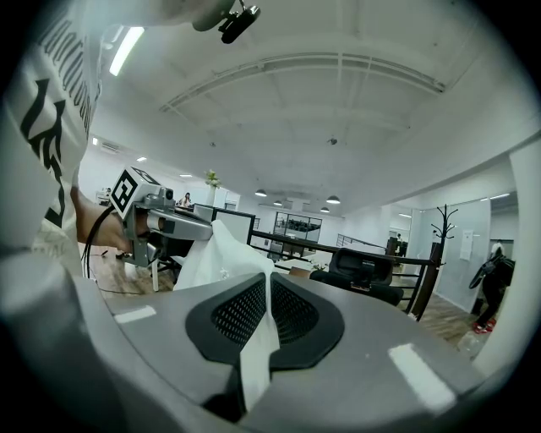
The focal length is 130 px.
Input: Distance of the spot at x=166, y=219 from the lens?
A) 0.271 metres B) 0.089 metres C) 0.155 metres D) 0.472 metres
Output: C)
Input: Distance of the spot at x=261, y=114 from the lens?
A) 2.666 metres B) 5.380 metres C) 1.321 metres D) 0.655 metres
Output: A)
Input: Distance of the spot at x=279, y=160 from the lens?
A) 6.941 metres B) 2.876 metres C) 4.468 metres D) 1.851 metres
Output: C)
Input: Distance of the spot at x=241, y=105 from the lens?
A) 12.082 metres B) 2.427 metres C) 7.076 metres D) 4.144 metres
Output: B)
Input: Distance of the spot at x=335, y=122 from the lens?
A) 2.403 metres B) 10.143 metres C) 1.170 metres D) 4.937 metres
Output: A)
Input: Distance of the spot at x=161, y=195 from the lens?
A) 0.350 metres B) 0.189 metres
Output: B)
